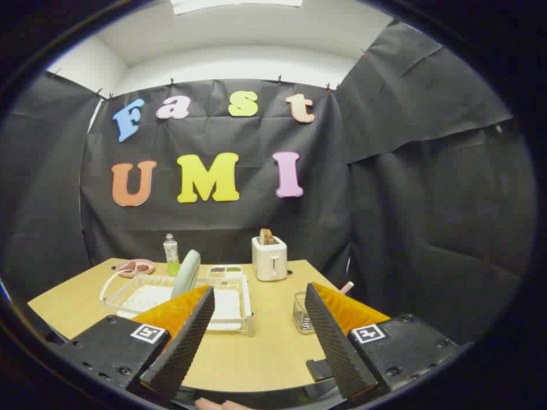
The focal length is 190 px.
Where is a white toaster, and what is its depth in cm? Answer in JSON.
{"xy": [269, 259], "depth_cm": 70.2}
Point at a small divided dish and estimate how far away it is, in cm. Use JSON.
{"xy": [225, 269], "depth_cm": 80.8}
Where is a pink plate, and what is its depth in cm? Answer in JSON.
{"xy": [135, 267], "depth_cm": 71.3}
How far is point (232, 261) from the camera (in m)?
1.026
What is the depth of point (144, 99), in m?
0.881
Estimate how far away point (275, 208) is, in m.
1.069
